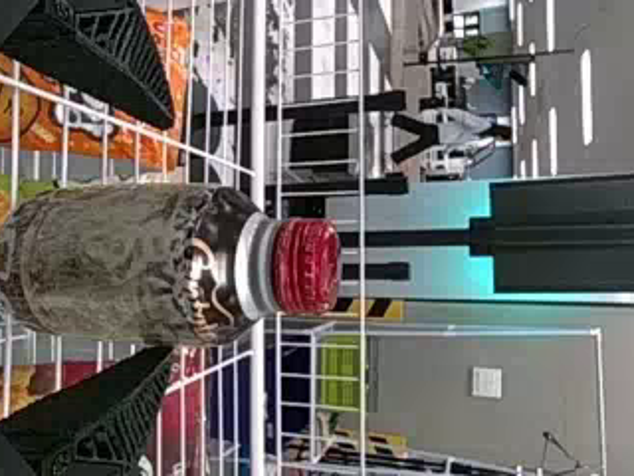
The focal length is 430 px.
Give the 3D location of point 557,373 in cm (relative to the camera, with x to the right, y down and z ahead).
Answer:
(99.9, 56.4, 171.2)

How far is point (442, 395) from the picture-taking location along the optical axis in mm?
1878

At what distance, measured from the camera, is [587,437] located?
5.386ft

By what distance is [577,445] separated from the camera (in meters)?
1.652

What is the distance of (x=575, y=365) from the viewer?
66.56 inches

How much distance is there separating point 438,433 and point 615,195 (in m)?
1.258

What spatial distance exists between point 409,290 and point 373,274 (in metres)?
0.511

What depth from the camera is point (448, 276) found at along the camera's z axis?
1886mm

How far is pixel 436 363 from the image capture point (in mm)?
1902

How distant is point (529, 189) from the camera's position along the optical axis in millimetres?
1223

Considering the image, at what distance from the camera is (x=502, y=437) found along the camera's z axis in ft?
5.789

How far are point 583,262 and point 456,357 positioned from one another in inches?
34.36

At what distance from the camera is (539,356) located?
174.4 centimetres

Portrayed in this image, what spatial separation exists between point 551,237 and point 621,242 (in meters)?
0.189

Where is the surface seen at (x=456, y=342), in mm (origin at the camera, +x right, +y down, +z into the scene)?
(624, 464, 1877)

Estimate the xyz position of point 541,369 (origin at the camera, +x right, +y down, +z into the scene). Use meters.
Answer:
(0.943, 0.553, 1.735)

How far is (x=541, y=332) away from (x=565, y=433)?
49.0 cm

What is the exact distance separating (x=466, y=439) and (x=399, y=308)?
629mm
